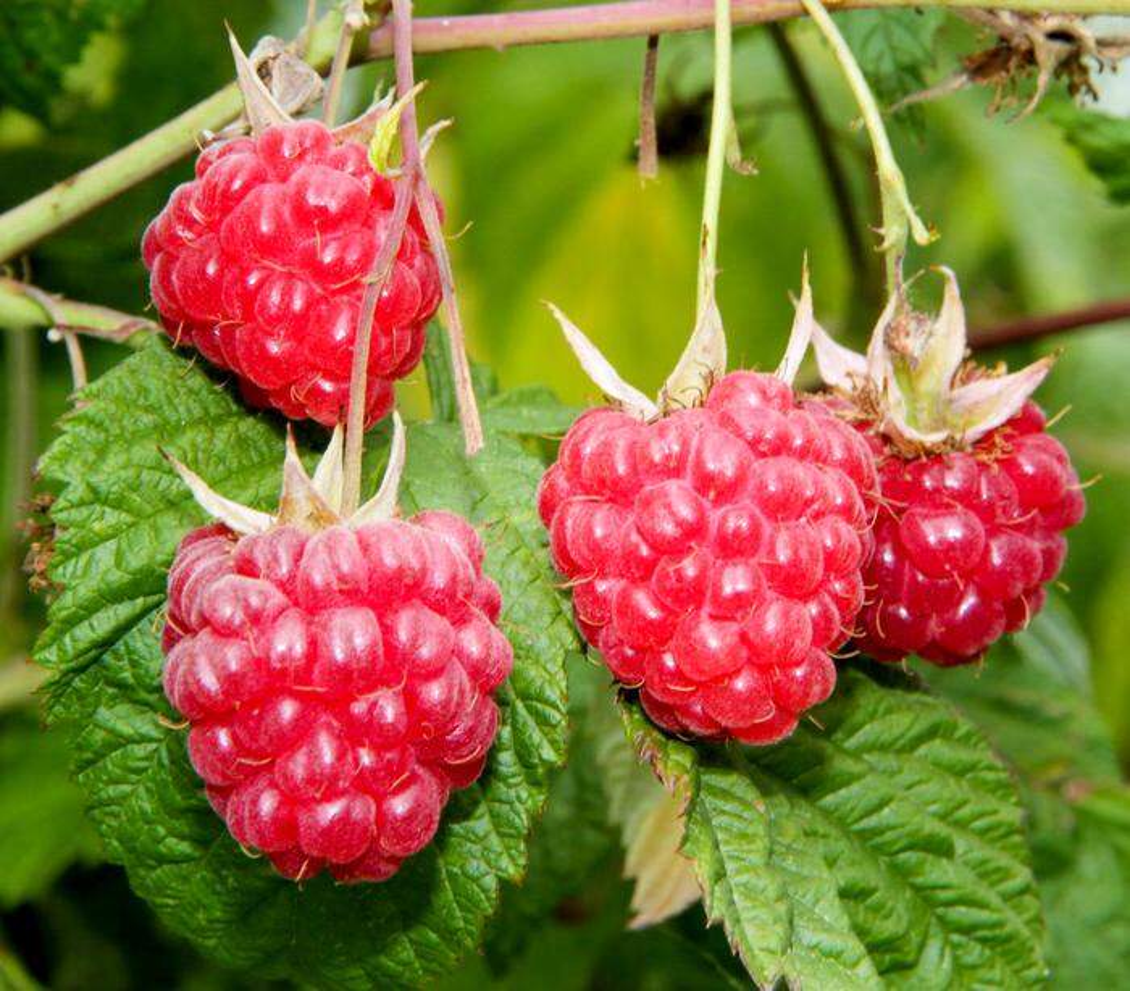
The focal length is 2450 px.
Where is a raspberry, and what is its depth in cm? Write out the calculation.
Pixel: (951, 486)
Edges: (945, 273), (977, 657)
Size in the image = sqrt((977 - 945)^2 + (657 - 273)^2) = 385 px
Physical size: about 2.4 cm
Distance from the camera = focal length * physical size / size in the image = 2450 * 2.4 / 385 = 15.3 cm
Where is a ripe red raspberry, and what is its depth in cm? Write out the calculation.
Pixel: (333, 669)
Edges: (336, 433), (352, 878)
Size in the image = sqrt((352 - 336)^2 + (878 - 433)^2) = 445 px
Physical size: about 2.4 cm
Distance from the camera = focal length * physical size / size in the image = 2450 * 2.4 / 445 = 13.2 cm
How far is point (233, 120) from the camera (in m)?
0.156
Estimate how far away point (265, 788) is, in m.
0.131
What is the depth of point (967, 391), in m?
0.154
